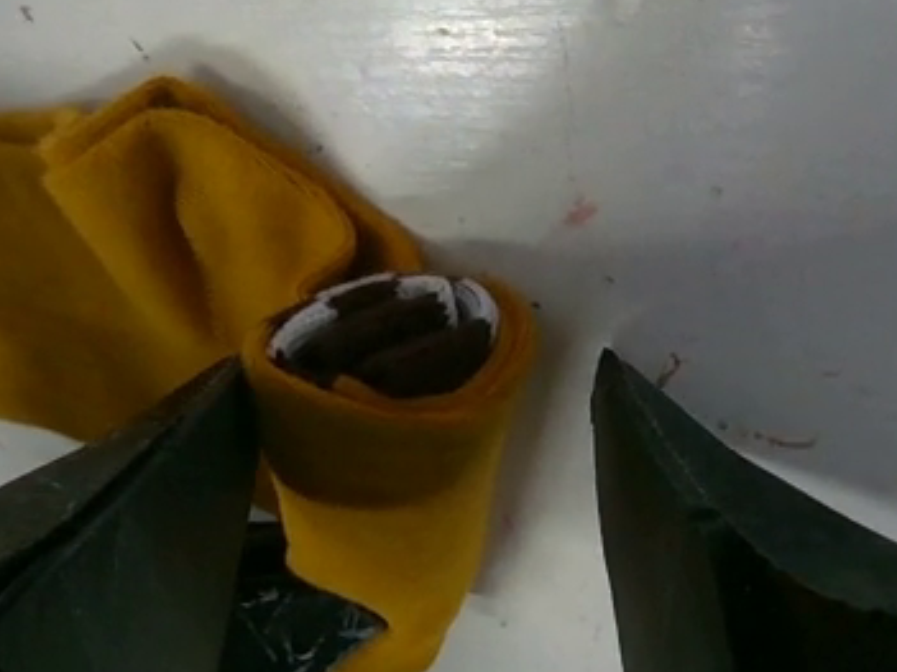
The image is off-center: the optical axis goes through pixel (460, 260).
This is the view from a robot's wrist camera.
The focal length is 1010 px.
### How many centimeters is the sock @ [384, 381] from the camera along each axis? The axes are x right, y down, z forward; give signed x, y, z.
(-1.0, 1.7, 13.9)

